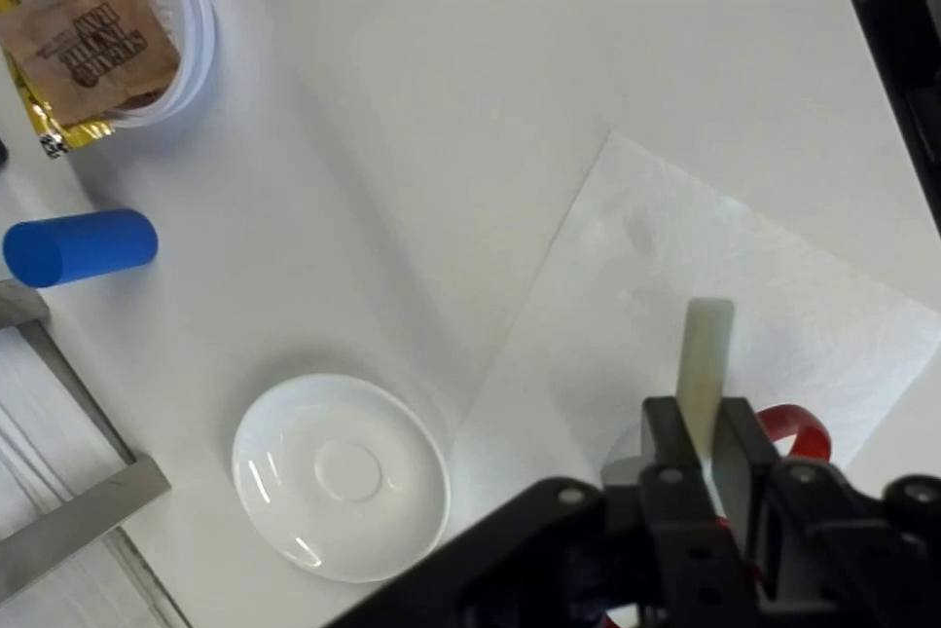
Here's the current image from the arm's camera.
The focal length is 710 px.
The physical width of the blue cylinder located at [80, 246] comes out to 2.9 cm.
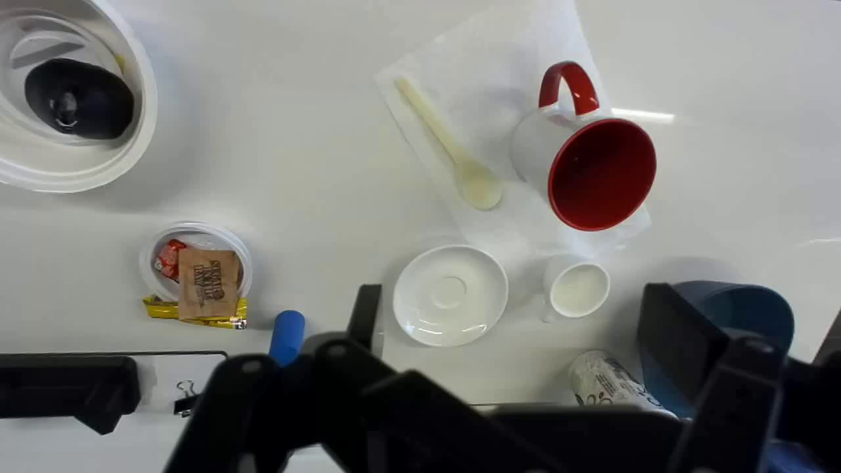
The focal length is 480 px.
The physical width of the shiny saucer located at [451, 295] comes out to 12.4 cm.
